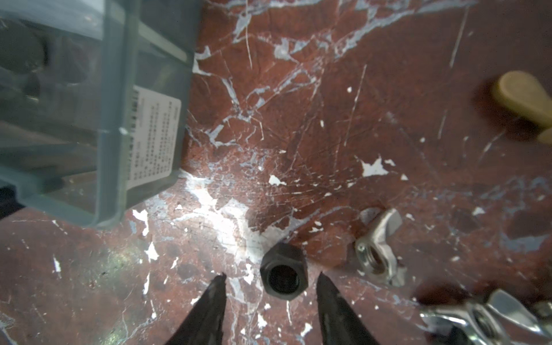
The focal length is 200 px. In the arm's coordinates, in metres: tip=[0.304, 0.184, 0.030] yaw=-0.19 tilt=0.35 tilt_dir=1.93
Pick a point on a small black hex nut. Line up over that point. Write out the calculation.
Small black hex nut: at (283, 273)
Going straight down, the gripper lands at: (269, 275)
Error right in the picture ≈ 0.007 m
Error up in the picture ≈ -0.004 m
Picture right, in the arm's axes = (cos(yaw), sin(yaw)) = (cos(-0.19), sin(-0.19)) = (0.982, -0.189)
Picture up, in the arm's axes = (-sin(yaw), cos(yaw)) = (0.189, 0.982)
Move = error right × picture right + error up × picture up = 0.007 × (0.982, -0.189) + (-0.004) × (0.189, 0.982) = (0.006, -0.005) m
Target = tip + move = (0.304, 0.184) + (0.006, -0.005) = (0.310, 0.179) m
Distance to move = √(0.006² + (-0.005)²) = 0.008 m
Lined up already (within 0.02 m)? 0.008 < 0.02, so yes
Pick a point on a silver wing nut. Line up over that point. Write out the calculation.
Silver wing nut: at (380, 247)
Going straight down, the gripper lands at: (269, 275)
Error right in the picture ≈ 0.051 m
Error up in the picture ≈ 0.020 m
Picture right, in the arm's axes = (cos(yaw), sin(yaw)) = (cos(-0.19), sin(-0.19)) = (0.982, -0.189)
Picture up, in the arm's axes = (-sin(yaw), cos(yaw)) = (0.189, 0.982)
Move = error right × picture right + error up × picture up = 0.051 × (0.982, -0.189) + 0.020 × (0.189, 0.982) = (0.054, 0.010) m
Target = tip + move = (0.304, 0.184) + (0.054, 0.010) = (0.358, 0.194) m
Distance to move = √(0.054² + 0.010²) = 0.055 m
Lined up already (within 0.02 m)? 0.055 ≥ 0.02, so no
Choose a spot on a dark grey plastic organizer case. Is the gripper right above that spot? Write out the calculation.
Dark grey plastic organizer case: at (114, 150)
Going straight down, the gripper lands at: (269, 275)
Error right in the picture ≈ -0.043 m
Error up in the picture ≈ 0.062 m
Picture right, in the arm's axes = (cos(yaw), sin(yaw)) = (cos(-0.19), sin(-0.19)) = (0.982, -0.189)
Picture up, in the arm's axes = (-sin(yaw), cos(yaw)) = (0.189, 0.982)
Move = error right × picture right + error up × picture up = -0.043 × (0.982, -0.189) + 0.062 × (0.189, 0.982) = (-0.031, 0.069) m
Target = tip + move = (0.304, 0.184) + (-0.031, 0.069) = (0.273, 0.253) m
Distance to move = √((-0.031)² + 0.069²) = 0.076 m
Lined up (within 0.02 m)? 0.076 ≥ 0.02, so no
